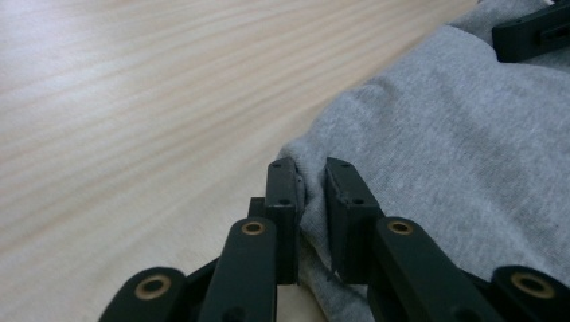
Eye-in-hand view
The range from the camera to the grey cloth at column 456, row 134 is 0.145 m.
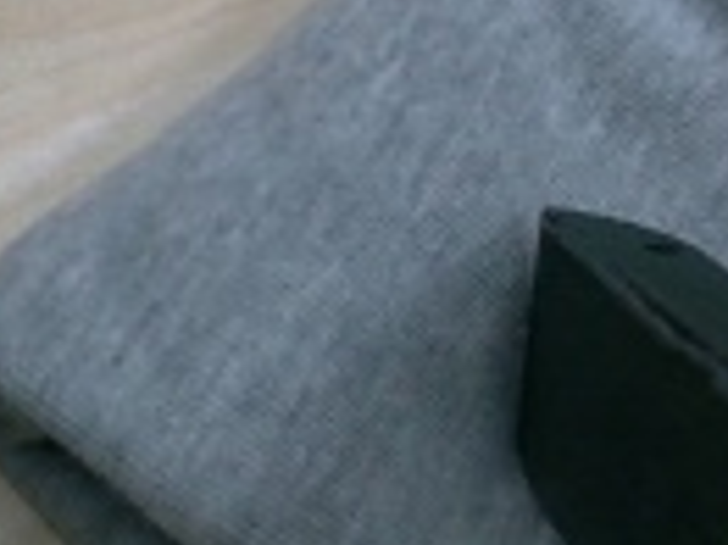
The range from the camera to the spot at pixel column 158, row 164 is 0.093 m.
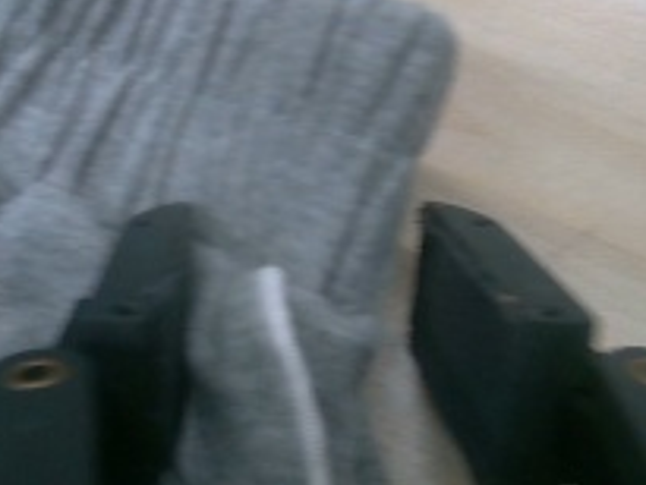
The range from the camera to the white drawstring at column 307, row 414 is 0.084 m.
